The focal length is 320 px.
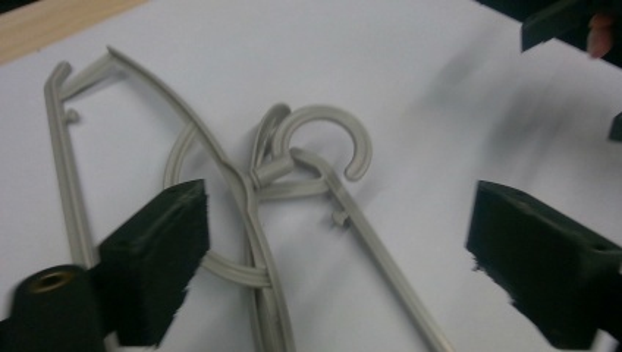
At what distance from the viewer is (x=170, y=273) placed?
0.071 metres

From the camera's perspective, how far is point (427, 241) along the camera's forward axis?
22.0 cm

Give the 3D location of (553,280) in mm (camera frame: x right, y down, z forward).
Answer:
(52, 22, 67)

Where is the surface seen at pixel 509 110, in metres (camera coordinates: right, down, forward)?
(0.189, -0.062, 0.301)

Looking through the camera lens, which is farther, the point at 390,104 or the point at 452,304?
the point at 390,104

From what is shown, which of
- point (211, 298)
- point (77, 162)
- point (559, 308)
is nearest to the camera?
point (559, 308)

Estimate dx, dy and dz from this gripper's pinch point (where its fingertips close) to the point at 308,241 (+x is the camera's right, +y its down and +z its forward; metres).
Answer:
(-0.011, 0.035, 0.096)

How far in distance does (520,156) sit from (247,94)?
24.1 cm

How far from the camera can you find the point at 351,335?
0.183m

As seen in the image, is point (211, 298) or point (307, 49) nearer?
point (211, 298)

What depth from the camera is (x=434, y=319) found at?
194mm

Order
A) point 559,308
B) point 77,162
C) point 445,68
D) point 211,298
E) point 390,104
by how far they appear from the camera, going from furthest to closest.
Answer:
1. point 445,68
2. point 390,104
3. point 77,162
4. point 211,298
5. point 559,308

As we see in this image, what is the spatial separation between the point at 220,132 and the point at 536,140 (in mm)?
275

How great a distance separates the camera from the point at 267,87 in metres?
0.280

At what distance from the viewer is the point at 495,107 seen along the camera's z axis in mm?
300

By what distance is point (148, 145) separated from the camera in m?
0.234

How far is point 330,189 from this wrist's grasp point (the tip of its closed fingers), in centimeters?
10.9

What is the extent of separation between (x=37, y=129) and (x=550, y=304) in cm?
30.4

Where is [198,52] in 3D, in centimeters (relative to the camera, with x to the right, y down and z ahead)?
(-10.4, -11.5, 29.3)

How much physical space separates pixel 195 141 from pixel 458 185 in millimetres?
205

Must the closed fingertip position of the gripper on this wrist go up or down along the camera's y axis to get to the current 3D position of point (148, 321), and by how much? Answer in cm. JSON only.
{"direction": "down", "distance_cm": 2.2}

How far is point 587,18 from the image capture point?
22.1 cm

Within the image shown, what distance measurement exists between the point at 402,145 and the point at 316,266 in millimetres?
126

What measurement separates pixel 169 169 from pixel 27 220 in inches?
3.43

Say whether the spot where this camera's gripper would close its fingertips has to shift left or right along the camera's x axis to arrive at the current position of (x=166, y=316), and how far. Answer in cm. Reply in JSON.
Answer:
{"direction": "left", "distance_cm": 4.2}

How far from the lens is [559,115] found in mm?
305

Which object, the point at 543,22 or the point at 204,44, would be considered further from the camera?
the point at 204,44
